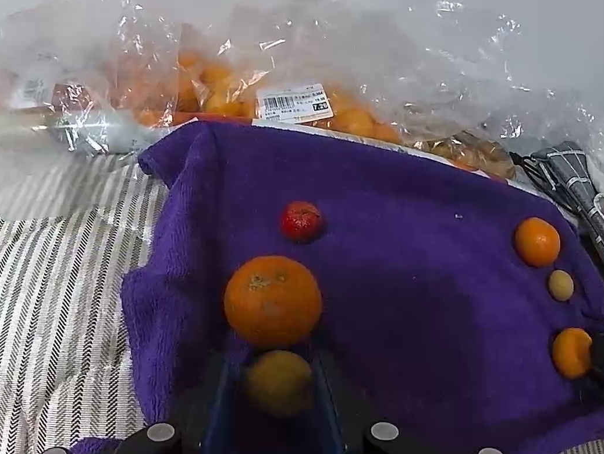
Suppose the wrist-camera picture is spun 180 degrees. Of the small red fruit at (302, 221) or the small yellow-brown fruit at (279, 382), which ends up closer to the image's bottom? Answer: the small red fruit
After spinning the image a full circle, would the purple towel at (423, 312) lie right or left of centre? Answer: right
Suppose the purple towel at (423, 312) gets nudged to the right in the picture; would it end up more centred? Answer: no
